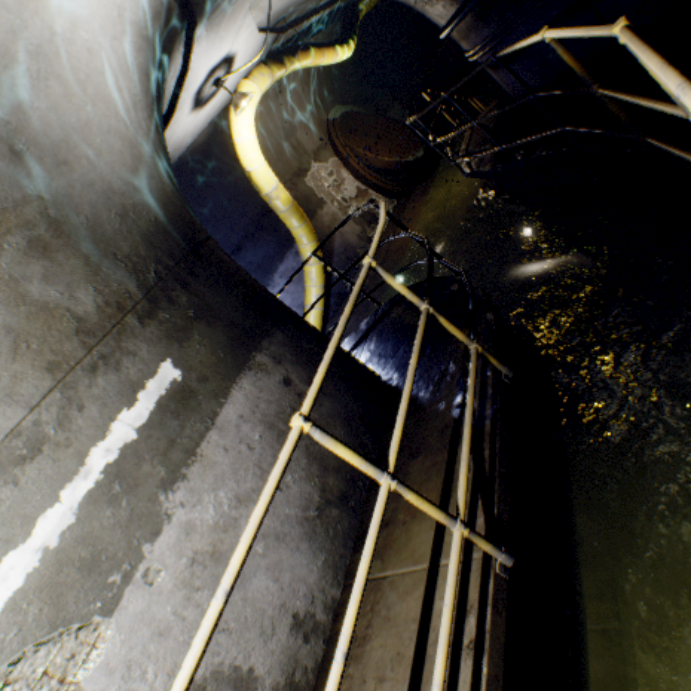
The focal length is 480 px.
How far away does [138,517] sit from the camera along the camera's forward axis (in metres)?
2.94

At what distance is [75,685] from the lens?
2.52 metres

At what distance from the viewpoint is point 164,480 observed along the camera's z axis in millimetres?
3092

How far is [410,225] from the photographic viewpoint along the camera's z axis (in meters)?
11.5

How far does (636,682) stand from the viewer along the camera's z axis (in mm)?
2524

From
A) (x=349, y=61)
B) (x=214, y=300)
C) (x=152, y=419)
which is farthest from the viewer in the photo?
(x=349, y=61)

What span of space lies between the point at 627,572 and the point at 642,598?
0.52 ft

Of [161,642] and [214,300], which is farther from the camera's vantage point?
[214,300]

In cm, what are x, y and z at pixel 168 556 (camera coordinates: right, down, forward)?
(-100, 119, 295)

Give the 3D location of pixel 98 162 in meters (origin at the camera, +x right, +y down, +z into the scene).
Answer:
(-1.72, -1.29, 3.33)

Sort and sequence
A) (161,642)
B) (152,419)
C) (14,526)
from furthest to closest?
(152,419) > (161,642) > (14,526)

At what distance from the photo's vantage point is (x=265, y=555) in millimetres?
3266

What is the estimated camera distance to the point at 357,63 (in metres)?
13.9

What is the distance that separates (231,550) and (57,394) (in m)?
1.40

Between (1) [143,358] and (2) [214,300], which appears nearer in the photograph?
(1) [143,358]

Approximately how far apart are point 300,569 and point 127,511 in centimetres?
118

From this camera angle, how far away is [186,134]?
7223 millimetres

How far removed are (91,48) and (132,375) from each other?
7.33 ft

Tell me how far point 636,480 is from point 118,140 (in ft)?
14.3

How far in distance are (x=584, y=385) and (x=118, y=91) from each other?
439 centimetres

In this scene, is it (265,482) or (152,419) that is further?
(265,482)

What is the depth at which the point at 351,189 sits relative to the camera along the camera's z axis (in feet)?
38.2

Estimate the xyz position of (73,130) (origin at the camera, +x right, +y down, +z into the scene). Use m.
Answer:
(-1.78, -1.43, 3.13)
